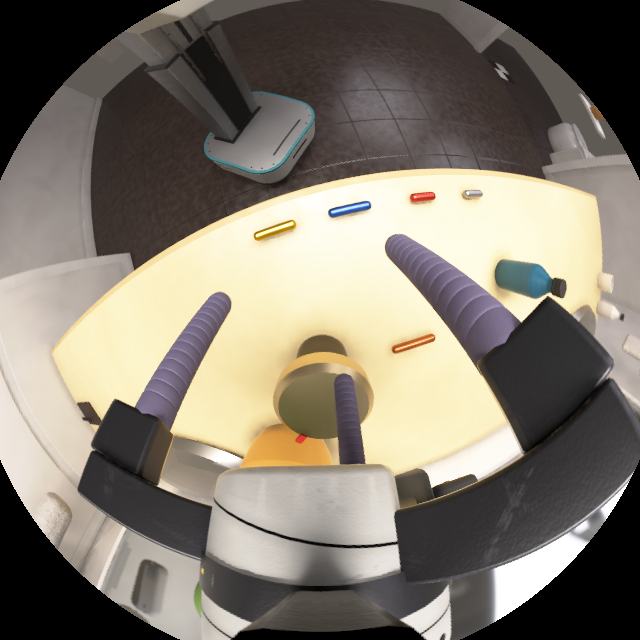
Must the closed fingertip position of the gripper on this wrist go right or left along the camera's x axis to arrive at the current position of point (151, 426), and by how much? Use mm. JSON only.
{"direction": "left", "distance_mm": 56}

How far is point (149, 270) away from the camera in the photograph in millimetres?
316

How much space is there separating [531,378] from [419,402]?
1.523ft

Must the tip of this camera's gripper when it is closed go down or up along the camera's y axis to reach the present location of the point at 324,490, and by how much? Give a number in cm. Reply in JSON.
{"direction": "down", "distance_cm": 3.5}

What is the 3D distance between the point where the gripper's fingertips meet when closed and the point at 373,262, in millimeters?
219

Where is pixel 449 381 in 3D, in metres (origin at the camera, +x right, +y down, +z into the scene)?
(0.291, 0.138, 0.398)

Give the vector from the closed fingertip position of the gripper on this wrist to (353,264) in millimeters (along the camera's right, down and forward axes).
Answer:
(54, -84, 182)

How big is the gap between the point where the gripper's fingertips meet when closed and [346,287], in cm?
20.4

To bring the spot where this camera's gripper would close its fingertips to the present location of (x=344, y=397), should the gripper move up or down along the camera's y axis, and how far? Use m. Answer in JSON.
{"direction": "down", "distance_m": 0.061}

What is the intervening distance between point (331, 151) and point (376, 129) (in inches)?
13.88

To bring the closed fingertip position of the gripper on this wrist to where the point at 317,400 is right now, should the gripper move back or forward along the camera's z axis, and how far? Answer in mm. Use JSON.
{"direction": "forward", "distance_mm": 94}

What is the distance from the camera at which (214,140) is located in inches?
27.64

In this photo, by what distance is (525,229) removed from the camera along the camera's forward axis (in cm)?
28.7

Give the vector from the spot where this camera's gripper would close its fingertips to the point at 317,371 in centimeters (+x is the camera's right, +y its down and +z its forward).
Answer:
(-0.2, 6.0, 8.3)

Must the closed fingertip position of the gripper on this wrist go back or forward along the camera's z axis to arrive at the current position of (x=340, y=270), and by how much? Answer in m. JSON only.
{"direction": "forward", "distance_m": 0.185}

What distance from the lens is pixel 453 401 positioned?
418 millimetres

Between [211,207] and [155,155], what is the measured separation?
2.604ft

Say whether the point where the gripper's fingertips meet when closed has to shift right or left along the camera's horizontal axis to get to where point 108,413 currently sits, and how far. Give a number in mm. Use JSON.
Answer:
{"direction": "left", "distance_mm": 76}

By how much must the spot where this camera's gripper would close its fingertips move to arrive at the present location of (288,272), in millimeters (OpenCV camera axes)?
(-50, -72, 185)

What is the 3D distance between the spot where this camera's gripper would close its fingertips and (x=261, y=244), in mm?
226
